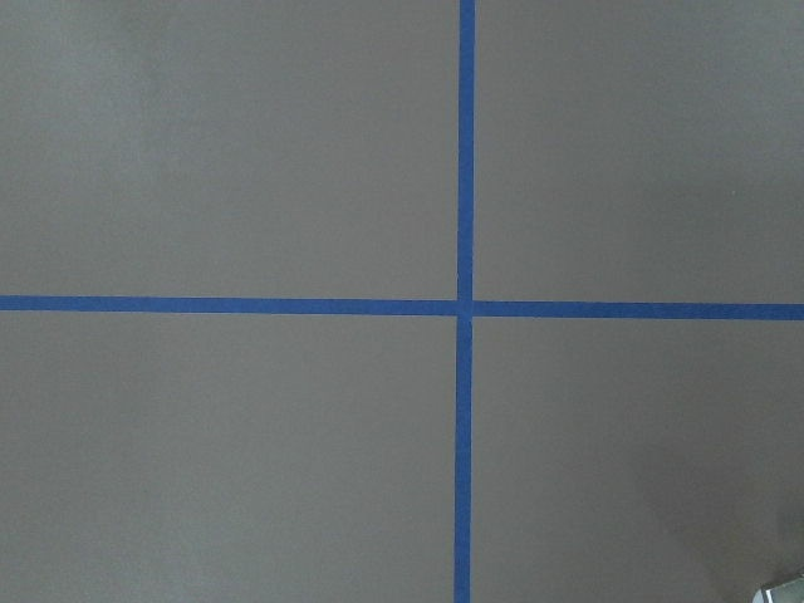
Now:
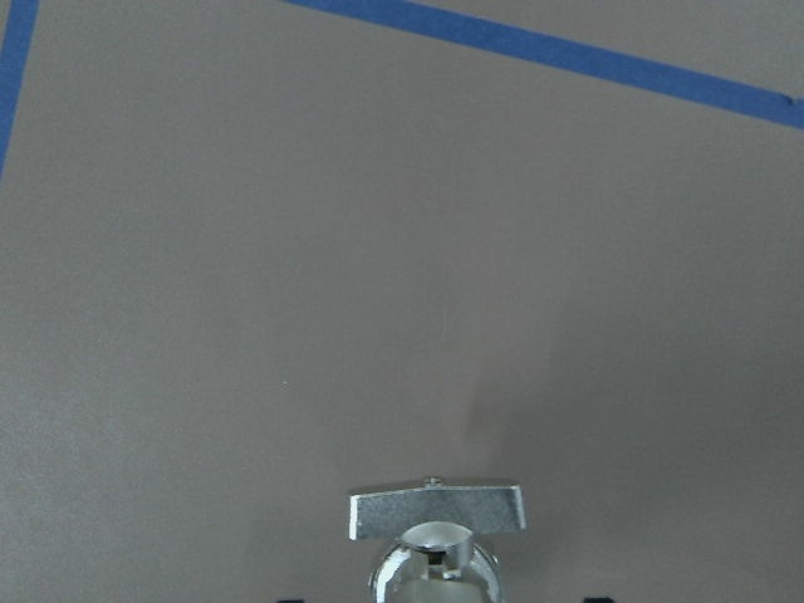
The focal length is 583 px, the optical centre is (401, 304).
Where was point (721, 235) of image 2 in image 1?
out of view
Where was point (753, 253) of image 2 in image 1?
out of view
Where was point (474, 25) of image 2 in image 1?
[714, 303]
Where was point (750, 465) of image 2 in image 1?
out of view
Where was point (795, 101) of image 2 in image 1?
out of view
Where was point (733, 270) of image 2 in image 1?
out of view
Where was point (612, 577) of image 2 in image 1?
out of view
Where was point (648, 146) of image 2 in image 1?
out of view
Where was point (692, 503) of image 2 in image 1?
out of view
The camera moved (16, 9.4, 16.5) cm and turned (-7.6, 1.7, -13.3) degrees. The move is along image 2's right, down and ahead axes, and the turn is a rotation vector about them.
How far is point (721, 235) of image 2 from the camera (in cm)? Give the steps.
Match in image 1: out of view, so can't triangulate
Depth ≈ 20.8 cm
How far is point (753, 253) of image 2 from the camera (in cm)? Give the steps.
Match in image 1: out of view, so can't triangulate
Depth ≈ 20.8 cm
